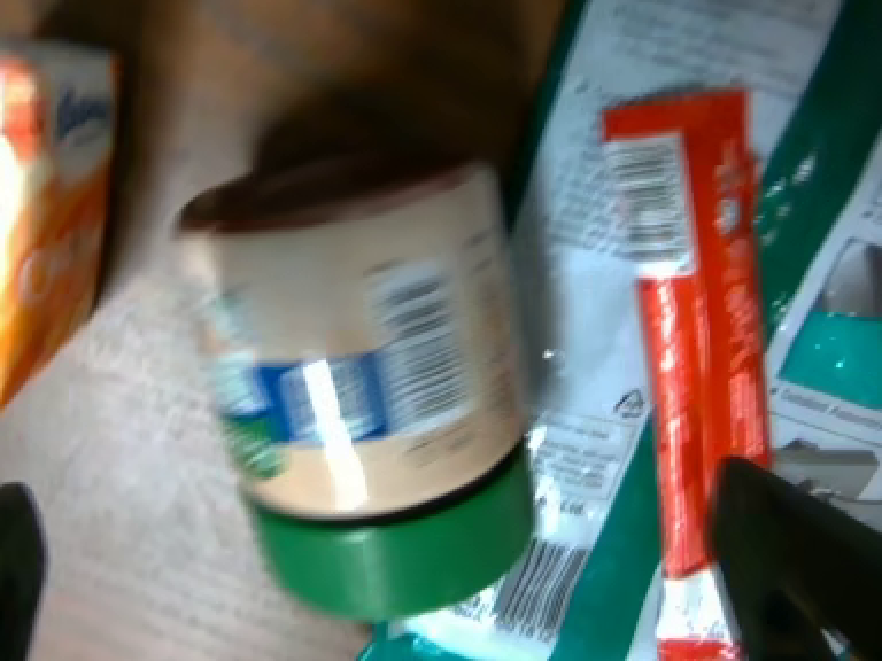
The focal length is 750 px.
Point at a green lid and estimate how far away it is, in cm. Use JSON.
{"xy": [391, 568], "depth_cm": 14.2}
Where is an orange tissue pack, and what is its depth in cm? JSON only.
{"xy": [8, 102], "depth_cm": 13.2}
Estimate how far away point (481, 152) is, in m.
0.18
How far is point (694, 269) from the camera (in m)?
0.17
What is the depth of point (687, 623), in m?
0.19
